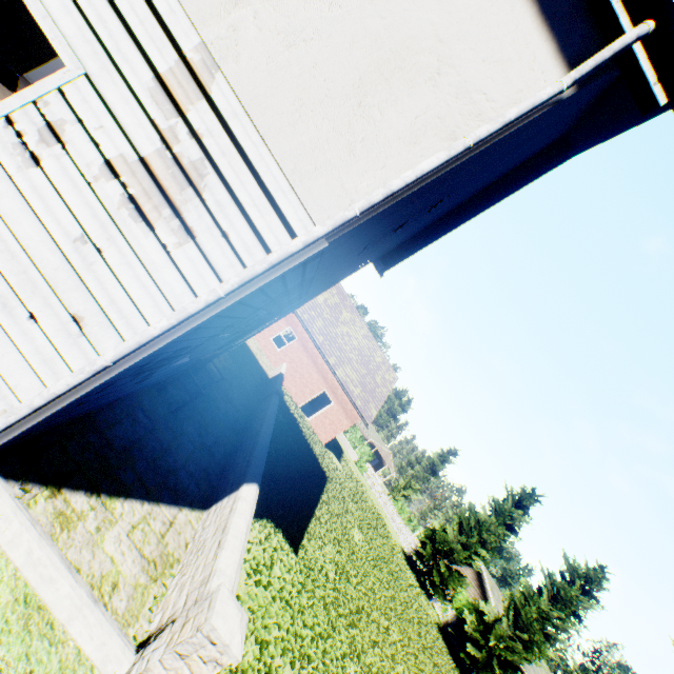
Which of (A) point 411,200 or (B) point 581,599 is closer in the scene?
(A) point 411,200

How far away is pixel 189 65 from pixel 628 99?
4784 millimetres

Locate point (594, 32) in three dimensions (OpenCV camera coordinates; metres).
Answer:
(2.40, -2.84, 3.14)

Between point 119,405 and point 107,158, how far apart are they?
3.70 m

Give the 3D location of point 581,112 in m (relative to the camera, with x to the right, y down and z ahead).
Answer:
(3.93, -3.60, 5.40)

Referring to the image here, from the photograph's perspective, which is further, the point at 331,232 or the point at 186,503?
the point at 186,503

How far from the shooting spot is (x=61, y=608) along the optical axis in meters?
2.76

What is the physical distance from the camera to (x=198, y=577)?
12.3ft

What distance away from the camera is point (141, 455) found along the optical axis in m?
4.86

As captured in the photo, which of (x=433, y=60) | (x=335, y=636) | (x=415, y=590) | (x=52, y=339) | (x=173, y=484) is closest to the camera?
(x=52, y=339)

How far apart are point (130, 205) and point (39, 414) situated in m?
1.83

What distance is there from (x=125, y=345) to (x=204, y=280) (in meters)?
0.79

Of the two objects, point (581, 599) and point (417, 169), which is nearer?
point (417, 169)

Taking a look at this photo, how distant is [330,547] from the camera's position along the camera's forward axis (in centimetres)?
1091

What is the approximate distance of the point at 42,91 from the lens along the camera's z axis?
8.57 ft

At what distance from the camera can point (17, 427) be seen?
2689 mm

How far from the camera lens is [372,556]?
622 inches

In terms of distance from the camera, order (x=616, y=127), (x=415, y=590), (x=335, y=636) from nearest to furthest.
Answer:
(x=616, y=127) → (x=335, y=636) → (x=415, y=590)

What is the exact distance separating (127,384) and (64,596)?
6.68 ft

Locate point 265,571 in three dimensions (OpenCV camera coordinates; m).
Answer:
(-1.29, 4.27, 6.14)

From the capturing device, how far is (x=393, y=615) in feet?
42.7

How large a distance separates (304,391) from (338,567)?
13.4 m

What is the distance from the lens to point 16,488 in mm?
3020
